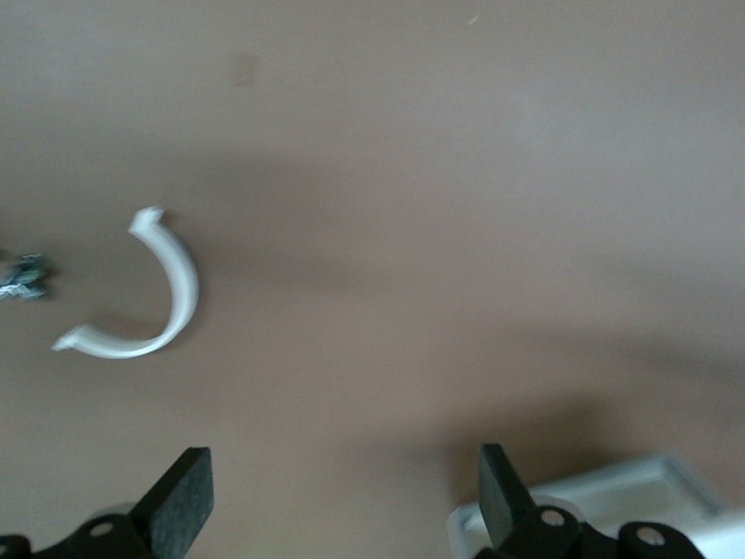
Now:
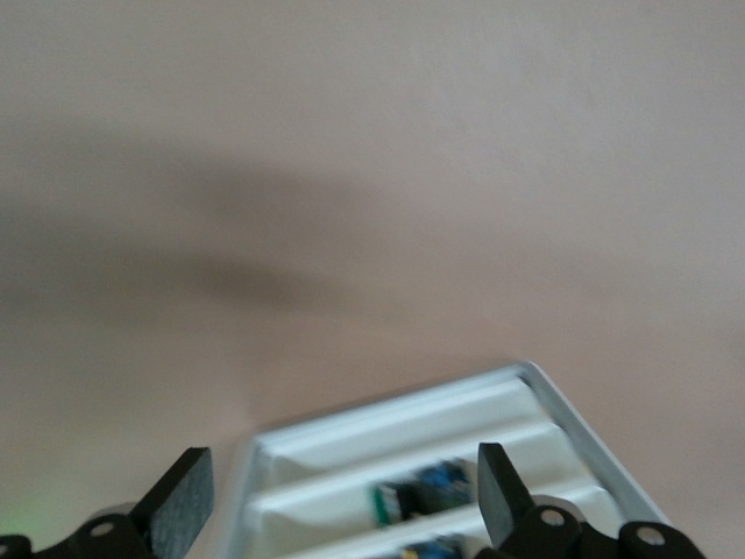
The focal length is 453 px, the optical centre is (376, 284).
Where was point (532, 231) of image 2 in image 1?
[680, 364]
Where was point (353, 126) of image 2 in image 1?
[553, 301]
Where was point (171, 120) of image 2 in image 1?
[429, 302]
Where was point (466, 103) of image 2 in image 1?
[634, 282]
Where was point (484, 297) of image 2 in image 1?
[640, 411]
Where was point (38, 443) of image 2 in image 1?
[300, 514]
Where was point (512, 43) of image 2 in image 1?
[670, 244]
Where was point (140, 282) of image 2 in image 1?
[390, 405]
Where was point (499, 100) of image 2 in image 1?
[659, 280]
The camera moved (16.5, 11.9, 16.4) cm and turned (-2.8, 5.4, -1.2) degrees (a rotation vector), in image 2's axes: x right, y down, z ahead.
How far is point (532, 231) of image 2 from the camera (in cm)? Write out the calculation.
In image 1: (680, 364)
Lens distortion: small
With the camera's turn undone = (680, 364) rotated by (2.8, -5.4, 1.2) degrees = (618, 343)
Shift in y = 343 - 231 = 112 px
Pixels from centre = 343 - 284 = 59 px
Depth = (focal length × move down - pixels from centre × move ahead) / shift = (453 × 11.9 - 59 × 16.4) / 112 = (5390.7 - 967.6) / 112 = 4423.1 / 112 = 39.5 cm
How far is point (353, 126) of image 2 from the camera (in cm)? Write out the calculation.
In image 1: (553, 301)
Lens distortion: small
With the camera's turn undone = (553, 301) rotated by (2.8, -5.4, 1.2) degrees = (505, 282)
Shift in y = 282 - 126 = 156 px
Pixels from centre = 282 - 284 = -2 px
Depth = (focal length × move down - pixels from centre × move ahead) / shift = (453 × 11.9 - (-2) × 16.4) / 156 = (5390.7 - (-32.8)) / 156 = 5423.5 / 156 = 34.8 cm
